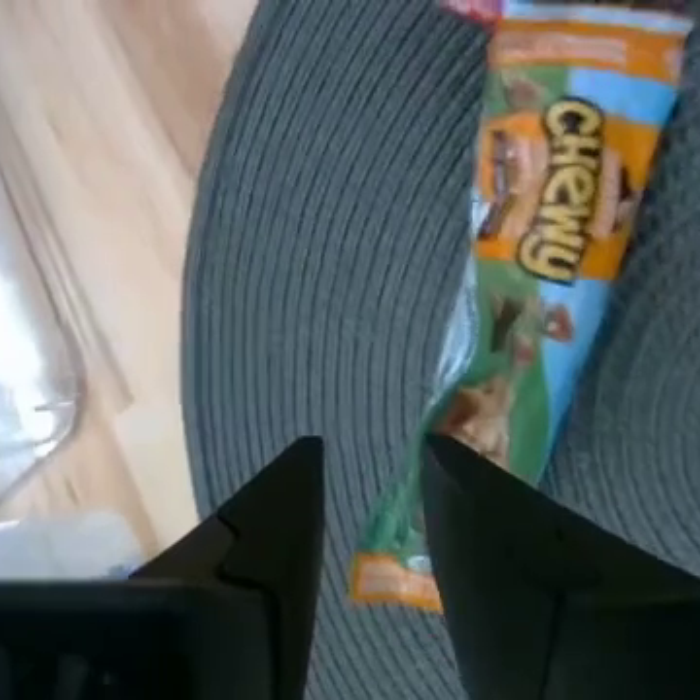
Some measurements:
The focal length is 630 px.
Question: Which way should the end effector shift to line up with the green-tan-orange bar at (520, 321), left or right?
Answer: Right, no doubt.

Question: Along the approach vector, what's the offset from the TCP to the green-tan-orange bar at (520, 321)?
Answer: Close to 0.026 m.

